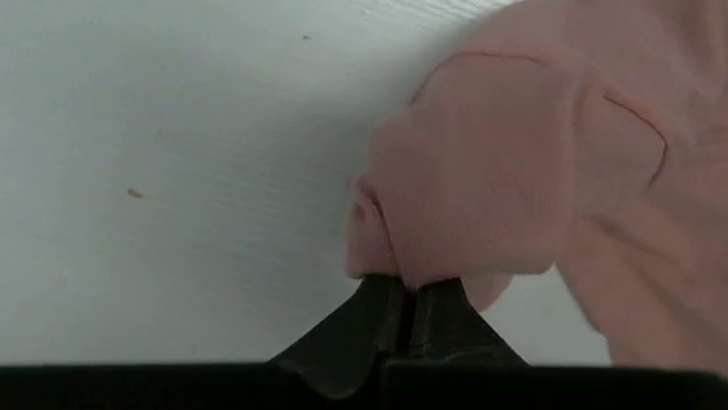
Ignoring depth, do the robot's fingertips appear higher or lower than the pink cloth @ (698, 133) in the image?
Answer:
lower
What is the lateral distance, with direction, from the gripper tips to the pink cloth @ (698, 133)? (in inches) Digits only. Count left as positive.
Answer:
-4.4
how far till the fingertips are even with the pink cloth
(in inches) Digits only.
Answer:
3.8
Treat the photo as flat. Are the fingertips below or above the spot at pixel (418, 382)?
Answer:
above
